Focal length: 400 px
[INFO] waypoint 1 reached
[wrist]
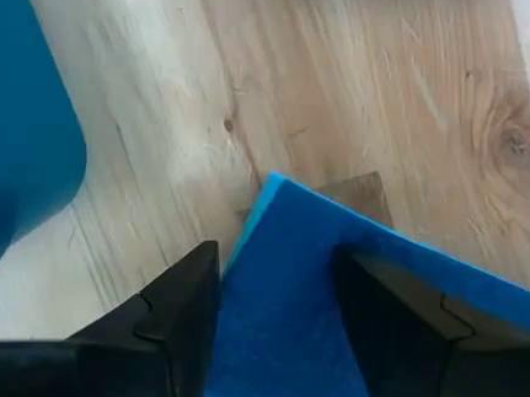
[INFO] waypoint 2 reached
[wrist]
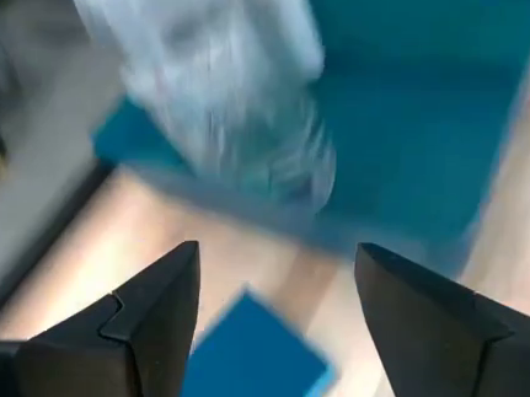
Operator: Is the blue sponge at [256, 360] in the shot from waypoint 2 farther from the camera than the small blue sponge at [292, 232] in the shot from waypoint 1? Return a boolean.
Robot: True
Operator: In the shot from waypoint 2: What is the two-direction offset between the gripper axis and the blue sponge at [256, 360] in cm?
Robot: left 0.5 and down 10.0
